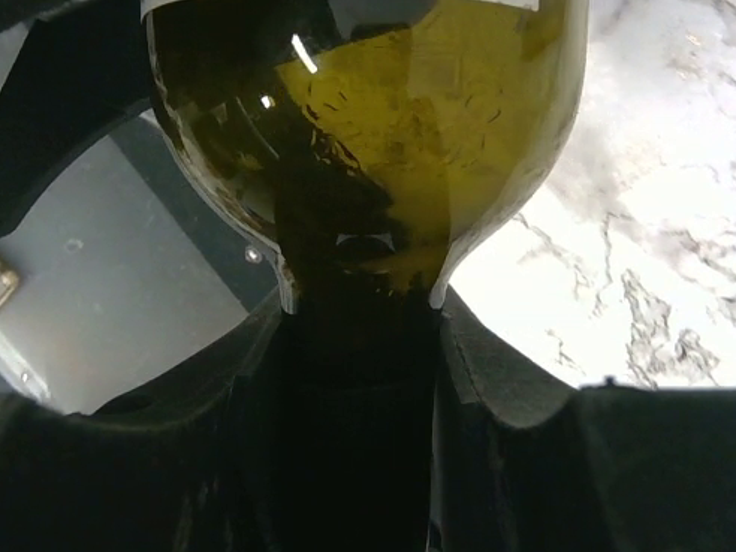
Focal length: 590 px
Question: Distance from the end of the fingers to the bottle, please. Measure in centimeters. Answer in a sentence.
Answer: Distance is 7.7 centimeters.

